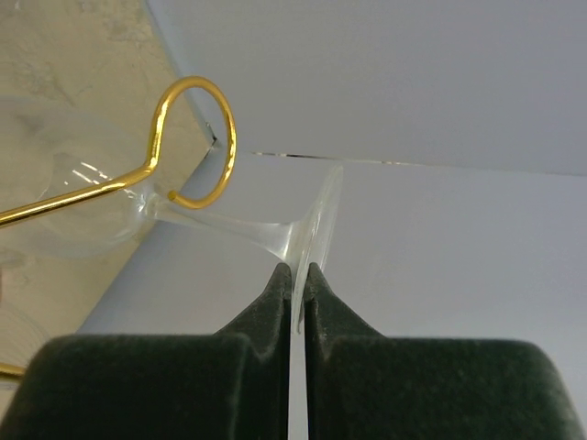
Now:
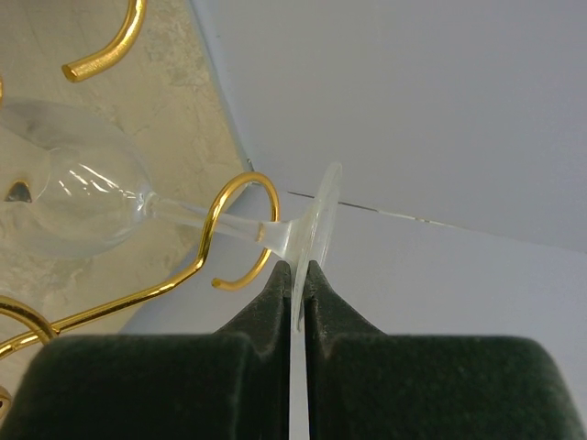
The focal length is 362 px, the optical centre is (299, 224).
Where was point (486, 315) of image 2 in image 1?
[460, 243]
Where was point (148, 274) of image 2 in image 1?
[115, 247]
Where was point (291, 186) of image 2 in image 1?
[254, 146]
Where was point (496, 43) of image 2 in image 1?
out of view
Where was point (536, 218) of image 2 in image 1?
[498, 144]
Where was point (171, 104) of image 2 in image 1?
[114, 62]
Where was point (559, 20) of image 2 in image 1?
out of view
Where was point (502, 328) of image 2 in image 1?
[476, 252]
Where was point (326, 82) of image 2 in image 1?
[277, 25]
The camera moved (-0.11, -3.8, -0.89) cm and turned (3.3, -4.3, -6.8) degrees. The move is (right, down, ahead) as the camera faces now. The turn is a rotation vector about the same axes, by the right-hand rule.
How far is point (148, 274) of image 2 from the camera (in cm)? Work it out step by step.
Match in image 1: (115, 247)
Lens distortion: small
Corrected for the turn = (115, 247) rotated by (-3.3, 4.3, 6.8) degrees = (145, 247)
Parallax in y = 247 − 274 = -27 px
Pixels from centre = 247 − 224 = 23 px
Depth = (focal length × move down − pixels from centre × move ahead) ÷ parallax = (362 × (-3.8) − 23 × (-0.89)) ÷ (-27) = (-1375.6 − (-20.47)) ÷ (-27) = -1355.13 ÷ (-27) = 50.2 cm
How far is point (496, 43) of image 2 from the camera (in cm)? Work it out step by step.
Match in image 1: out of view, so can't triangulate
Depth by eye ≈ 35.2 cm
